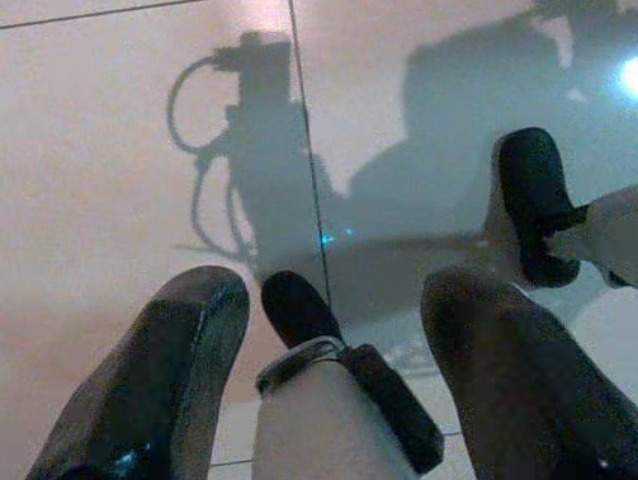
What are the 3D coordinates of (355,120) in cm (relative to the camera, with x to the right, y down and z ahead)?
(4.3, -14.1, 60.7)

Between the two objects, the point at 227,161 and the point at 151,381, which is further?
the point at 227,161

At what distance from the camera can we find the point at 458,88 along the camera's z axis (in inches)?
23.92

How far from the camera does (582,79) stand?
61.7cm

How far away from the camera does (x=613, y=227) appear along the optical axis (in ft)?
1.454

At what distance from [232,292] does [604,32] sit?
2.209 feet

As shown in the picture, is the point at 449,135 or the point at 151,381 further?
the point at 449,135

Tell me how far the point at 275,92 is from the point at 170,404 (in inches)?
22.38

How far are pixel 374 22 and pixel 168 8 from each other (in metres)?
0.237

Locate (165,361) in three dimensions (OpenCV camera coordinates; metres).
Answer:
(-0.020, 0.016, 0.066)

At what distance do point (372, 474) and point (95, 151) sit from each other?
0.542 m

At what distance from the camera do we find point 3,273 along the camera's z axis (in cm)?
61.0

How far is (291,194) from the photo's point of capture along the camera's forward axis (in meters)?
0.614

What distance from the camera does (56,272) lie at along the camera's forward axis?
61.6 cm

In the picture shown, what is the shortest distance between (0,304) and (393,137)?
522 mm

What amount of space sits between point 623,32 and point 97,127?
0.625m

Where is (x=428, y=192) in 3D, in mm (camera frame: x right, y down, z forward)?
(132, -57, 626)

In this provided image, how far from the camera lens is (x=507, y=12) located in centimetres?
59.9

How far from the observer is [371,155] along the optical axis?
0.614 m

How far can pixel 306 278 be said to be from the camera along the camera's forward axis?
2.096 feet
